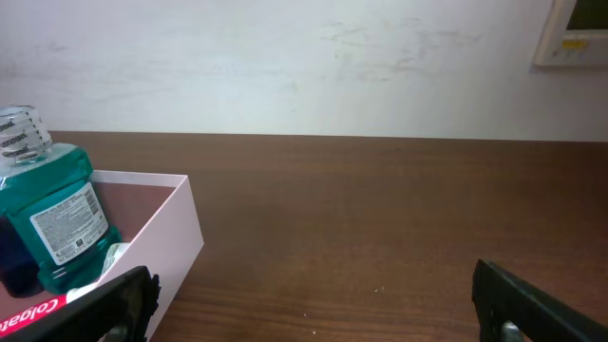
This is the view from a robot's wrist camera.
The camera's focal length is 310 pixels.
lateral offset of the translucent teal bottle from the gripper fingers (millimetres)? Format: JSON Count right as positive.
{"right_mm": -215}
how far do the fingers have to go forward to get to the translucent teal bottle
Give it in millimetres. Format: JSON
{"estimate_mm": 150}
